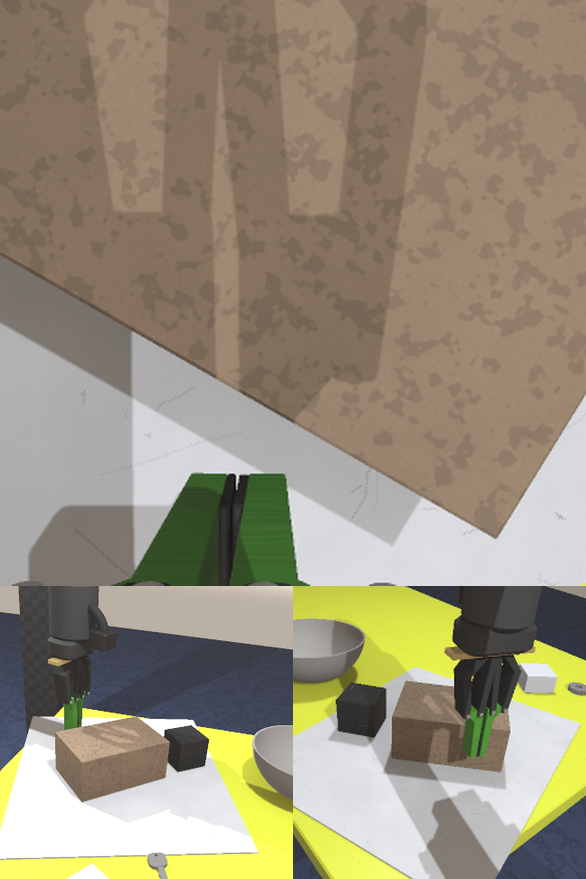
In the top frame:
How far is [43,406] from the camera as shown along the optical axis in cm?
19.5

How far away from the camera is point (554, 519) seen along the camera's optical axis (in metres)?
0.20

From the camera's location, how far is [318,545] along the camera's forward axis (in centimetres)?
19.7

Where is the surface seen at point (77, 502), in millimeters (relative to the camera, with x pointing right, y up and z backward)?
(-59, -57, -197)

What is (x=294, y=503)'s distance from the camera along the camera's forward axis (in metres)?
0.20

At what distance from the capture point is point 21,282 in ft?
0.63

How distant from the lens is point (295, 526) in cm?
19.7

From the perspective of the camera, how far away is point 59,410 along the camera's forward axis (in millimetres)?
195

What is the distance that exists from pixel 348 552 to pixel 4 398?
103mm

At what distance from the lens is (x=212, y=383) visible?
194 mm

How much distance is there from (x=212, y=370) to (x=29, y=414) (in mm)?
90

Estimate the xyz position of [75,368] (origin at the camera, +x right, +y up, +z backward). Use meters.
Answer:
(-0.059, -0.020, -0.194)

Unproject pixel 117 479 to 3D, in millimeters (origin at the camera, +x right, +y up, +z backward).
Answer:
(-48, -51, -196)

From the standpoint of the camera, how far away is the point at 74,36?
12.5 centimetres
